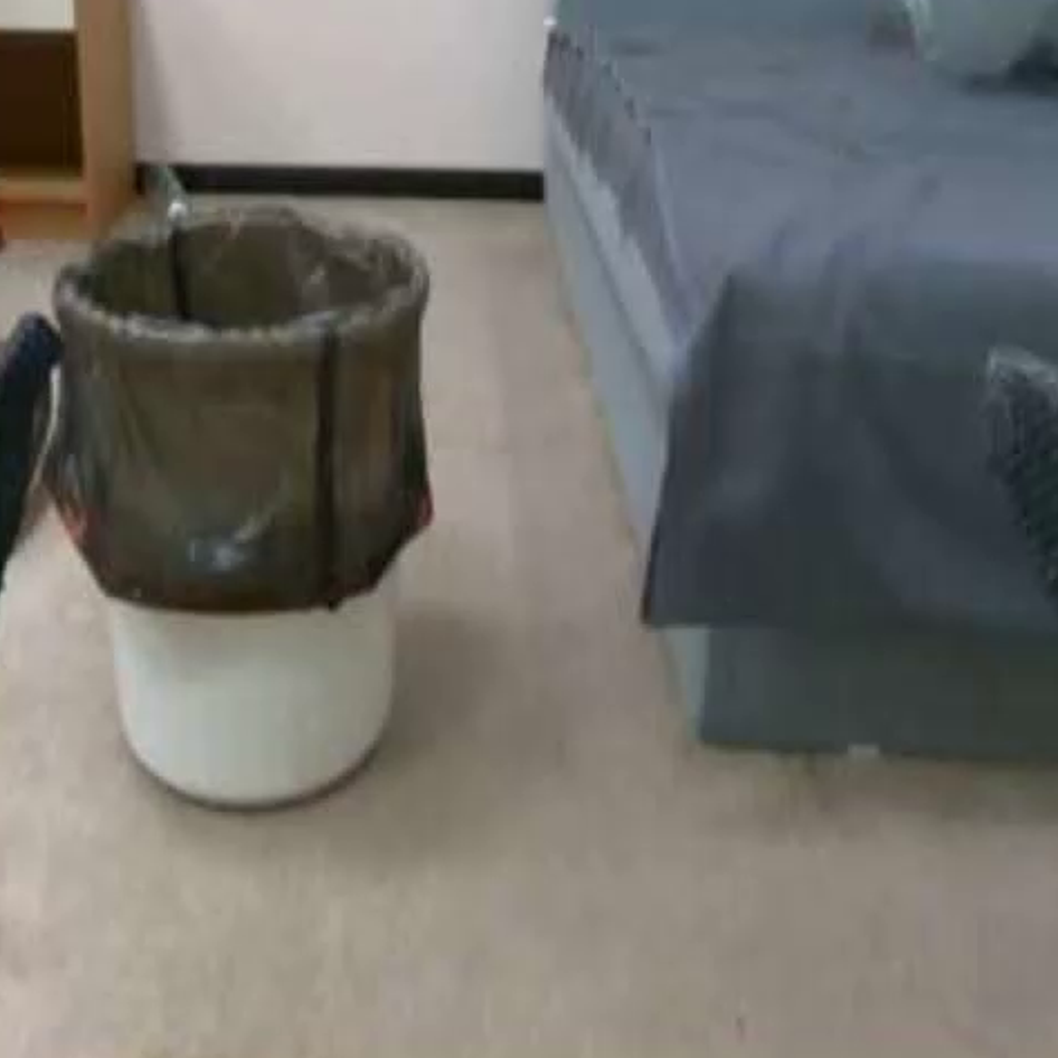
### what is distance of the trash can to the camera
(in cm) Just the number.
63.8

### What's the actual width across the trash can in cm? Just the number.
23.2

